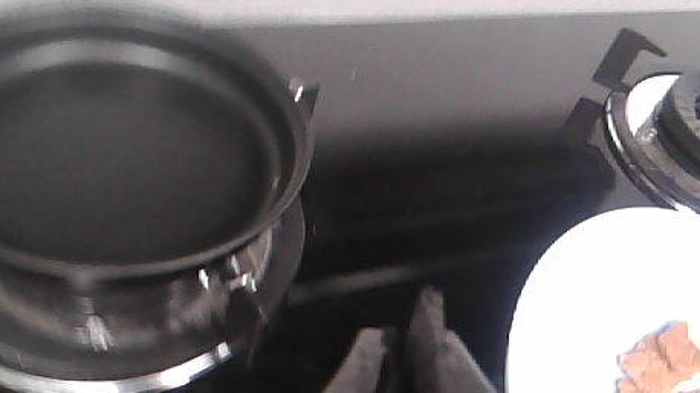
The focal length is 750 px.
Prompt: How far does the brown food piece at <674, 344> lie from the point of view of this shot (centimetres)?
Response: About 35.8 cm.

